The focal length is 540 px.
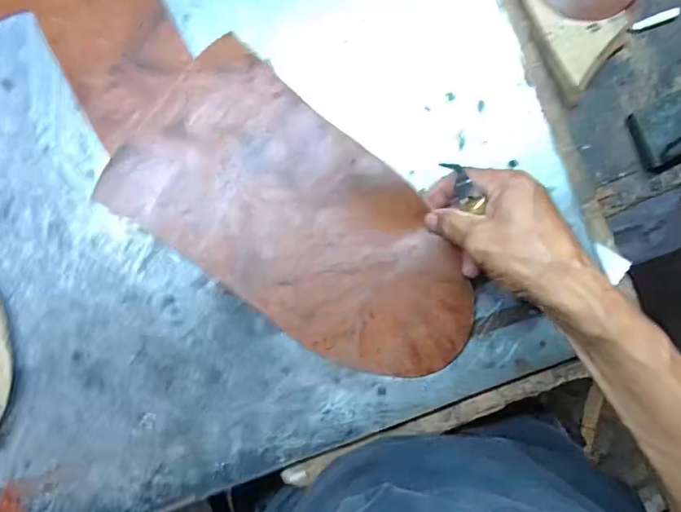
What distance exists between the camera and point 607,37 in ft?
1.538

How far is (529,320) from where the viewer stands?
1.410ft

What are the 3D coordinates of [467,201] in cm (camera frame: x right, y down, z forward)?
(9.1, -3.9, 38.5)

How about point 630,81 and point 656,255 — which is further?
point 656,255

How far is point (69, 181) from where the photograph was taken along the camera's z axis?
416 millimetres

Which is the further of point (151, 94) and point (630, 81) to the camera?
point (630, 81)

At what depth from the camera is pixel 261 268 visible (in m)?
0.425

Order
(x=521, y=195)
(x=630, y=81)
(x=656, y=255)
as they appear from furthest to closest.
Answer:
(x=656, y=255) > (x=630, y=81) > (x=521, y=195)

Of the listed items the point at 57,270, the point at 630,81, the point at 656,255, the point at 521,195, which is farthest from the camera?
the point at 656,255

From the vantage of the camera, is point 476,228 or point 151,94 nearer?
point 476,228

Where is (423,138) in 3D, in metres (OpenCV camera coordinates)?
(0.068, -0.096, 0.440)

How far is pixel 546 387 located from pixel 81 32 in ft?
1.528

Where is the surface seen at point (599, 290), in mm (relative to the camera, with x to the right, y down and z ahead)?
(154, 21, 319)

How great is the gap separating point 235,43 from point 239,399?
0.931 feet

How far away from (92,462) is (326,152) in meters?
0.302

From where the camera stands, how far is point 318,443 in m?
0.418

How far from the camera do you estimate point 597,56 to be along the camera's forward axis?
468 millimetres

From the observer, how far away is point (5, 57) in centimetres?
41.5

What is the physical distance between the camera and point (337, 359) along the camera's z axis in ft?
1.393

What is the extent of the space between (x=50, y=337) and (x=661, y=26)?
583 mm

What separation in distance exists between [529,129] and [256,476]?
35.5 centimetres

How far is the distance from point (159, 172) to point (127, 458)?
223mm

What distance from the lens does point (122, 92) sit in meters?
0.421
